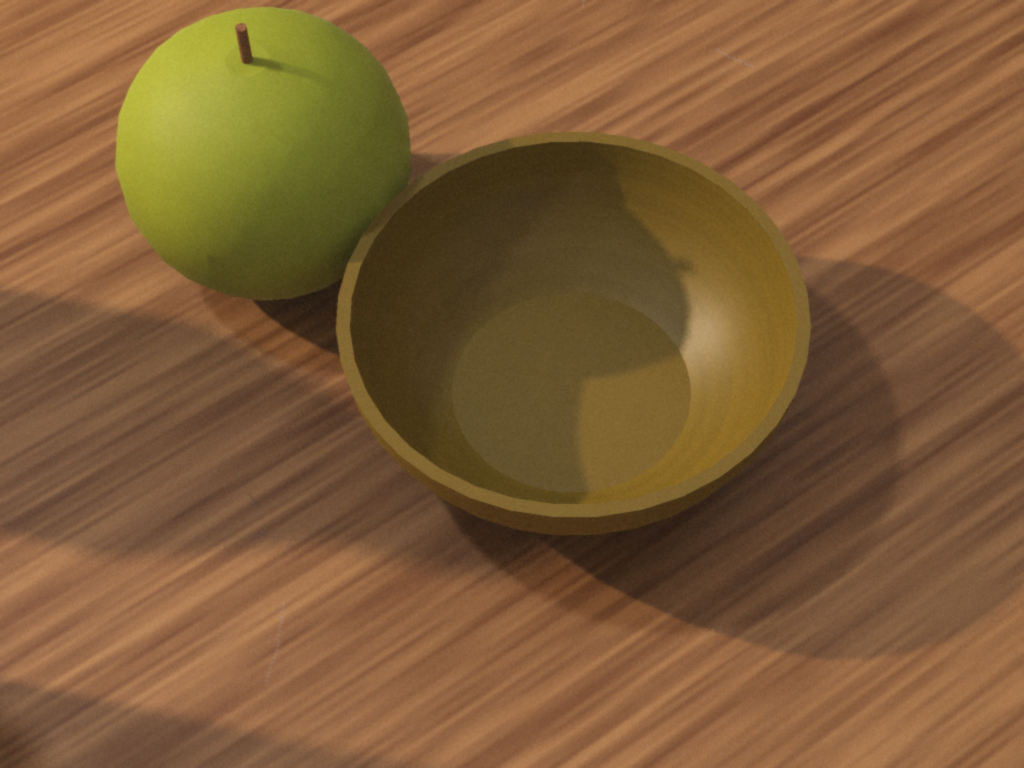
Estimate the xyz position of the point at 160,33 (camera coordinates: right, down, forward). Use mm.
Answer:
(-94, -94, 511)

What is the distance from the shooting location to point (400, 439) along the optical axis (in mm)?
398

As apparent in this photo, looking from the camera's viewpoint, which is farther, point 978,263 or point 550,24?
point 550,24

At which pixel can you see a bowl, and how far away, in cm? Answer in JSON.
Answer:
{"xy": [573, 331], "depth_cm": 45.0}

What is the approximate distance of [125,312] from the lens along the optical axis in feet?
1.509

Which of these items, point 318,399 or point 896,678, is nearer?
point 896,678

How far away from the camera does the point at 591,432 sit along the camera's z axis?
0.434 metres

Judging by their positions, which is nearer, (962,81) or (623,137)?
(623,137)

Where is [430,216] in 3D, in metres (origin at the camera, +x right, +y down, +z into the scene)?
(-0.019, -0.039, 0.442)

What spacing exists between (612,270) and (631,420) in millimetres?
40

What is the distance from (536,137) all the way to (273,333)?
78 millimetres

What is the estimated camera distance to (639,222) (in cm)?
45.1

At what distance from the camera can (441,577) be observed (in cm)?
41.9

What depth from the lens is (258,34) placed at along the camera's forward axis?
42.5cm

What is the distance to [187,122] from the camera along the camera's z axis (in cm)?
41.5

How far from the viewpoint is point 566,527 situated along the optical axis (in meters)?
0.392

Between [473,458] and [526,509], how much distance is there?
44mm

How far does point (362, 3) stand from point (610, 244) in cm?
11.2
